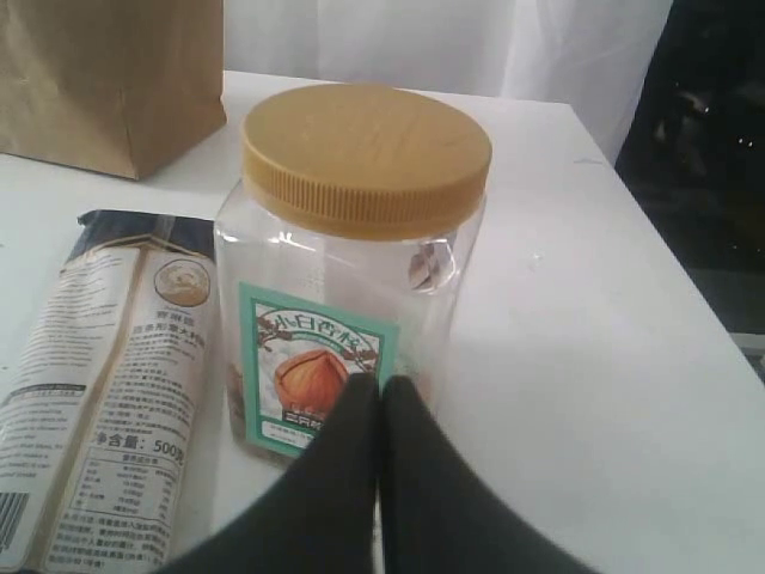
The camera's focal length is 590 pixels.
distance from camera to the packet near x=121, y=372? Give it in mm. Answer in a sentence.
From where the picture was taken, the packet near x=121, y=372 is about 279 millimeters away.
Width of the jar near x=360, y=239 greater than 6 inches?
No.
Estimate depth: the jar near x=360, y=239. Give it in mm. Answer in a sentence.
The estimated depth of the jar near x=360, y=239 from the camera is 181 millimeters.
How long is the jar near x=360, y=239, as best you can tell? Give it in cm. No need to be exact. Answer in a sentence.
The overall length of the jar near x=360, y=239 works out to 16 centimeters.
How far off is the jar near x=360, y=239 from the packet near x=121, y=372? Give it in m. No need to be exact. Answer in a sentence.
The 3D distance between the packet near x=121, y=372 and the jar near x=360, y=239 comes to 0.16 meters.
